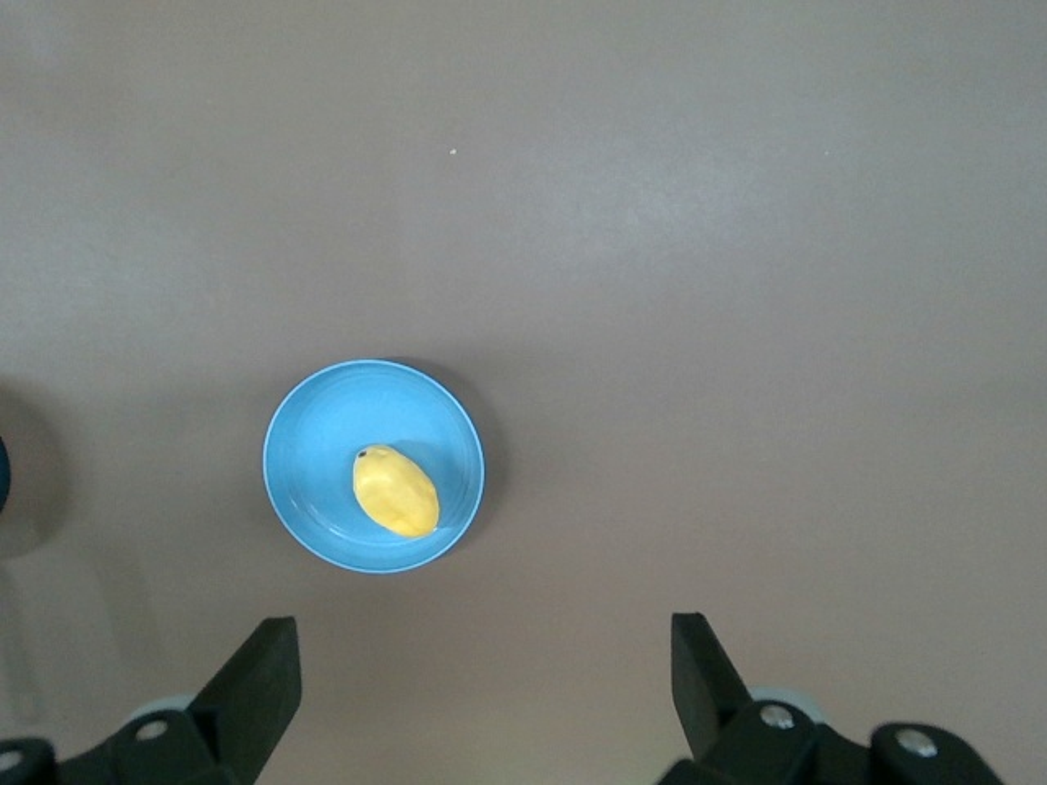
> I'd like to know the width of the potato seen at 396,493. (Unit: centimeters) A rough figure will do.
roughly 6 cm
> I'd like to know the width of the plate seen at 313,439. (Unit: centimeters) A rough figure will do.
roughly 20 cm
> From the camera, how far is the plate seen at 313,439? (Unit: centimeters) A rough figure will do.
roughly 58 cm
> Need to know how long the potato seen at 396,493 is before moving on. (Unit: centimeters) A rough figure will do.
roughly 9 cm
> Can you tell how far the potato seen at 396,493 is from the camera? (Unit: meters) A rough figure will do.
roughly 0.53 m
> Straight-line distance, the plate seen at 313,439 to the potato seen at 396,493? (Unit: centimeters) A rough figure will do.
roughly 11 cm
